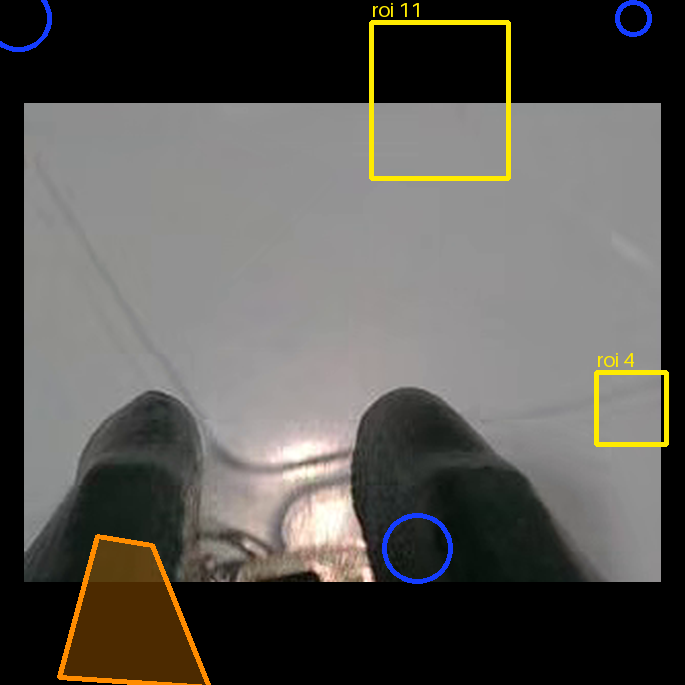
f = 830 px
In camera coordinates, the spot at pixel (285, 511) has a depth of 14 centimetres.
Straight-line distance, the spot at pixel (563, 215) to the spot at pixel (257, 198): 7 centimetres.
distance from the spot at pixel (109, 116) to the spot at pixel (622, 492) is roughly 15 centimetres
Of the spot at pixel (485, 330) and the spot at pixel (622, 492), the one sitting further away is the spot at pixel (485, 330).
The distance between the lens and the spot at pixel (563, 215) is 21 centimetres.
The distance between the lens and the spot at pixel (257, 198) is 20 centimetres.
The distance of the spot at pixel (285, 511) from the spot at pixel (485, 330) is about 6 centimetres.
